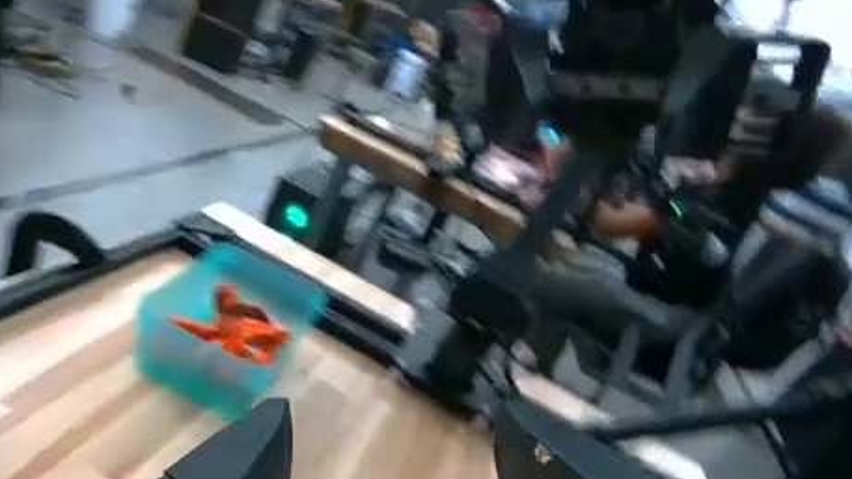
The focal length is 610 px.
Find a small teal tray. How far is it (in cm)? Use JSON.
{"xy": [185, 364], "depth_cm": 50.9}
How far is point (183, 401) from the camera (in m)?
0.524
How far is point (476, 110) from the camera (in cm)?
35.9
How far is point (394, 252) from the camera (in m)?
2.812
